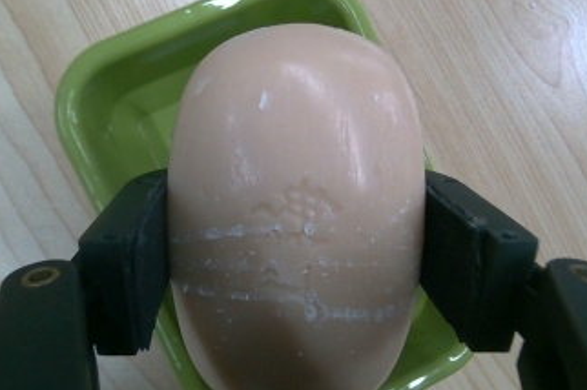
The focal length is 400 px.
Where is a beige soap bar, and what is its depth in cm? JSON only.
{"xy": [296, 163], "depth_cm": 7.5}
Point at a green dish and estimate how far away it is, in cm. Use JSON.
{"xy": [124, 81], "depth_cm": 11.5}
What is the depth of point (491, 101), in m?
0.154
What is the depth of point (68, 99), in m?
0.104
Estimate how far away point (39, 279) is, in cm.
6.7
